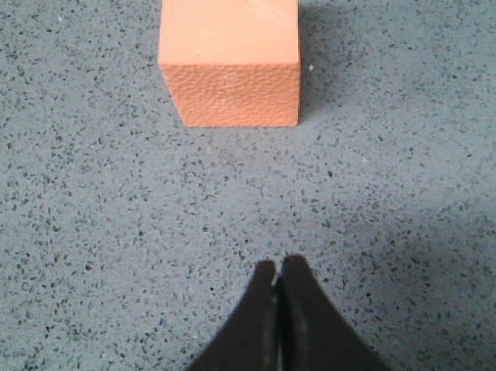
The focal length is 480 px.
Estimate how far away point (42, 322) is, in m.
0.216
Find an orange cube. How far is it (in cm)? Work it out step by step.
Location: (228, 48)
Opposite edges: (160, 36), (297, 36)
Size in the image = 297 - 160 = 137 px
True size: about 5.8 cm
Depth = focal length * true size / size in the image = 480 * 5.8 / 137 = 20.3 cm
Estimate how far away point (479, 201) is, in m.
0.239
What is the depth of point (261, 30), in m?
0.205
